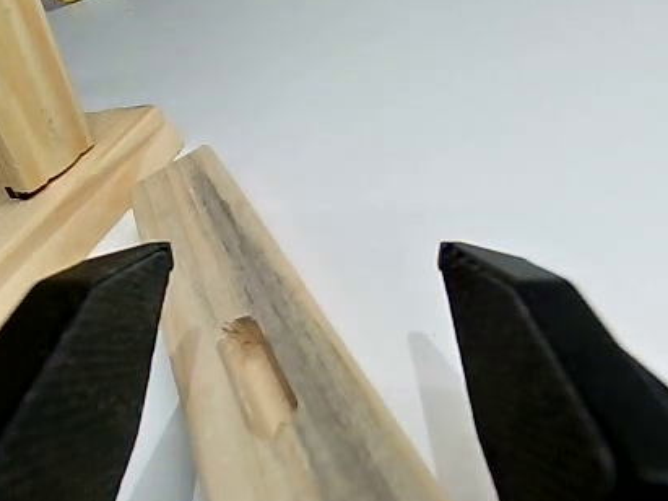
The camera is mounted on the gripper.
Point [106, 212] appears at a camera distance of 199mm.
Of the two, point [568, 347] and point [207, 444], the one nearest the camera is point [568, 347].
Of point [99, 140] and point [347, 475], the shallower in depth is point [347, 475].
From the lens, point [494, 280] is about 79mm away.
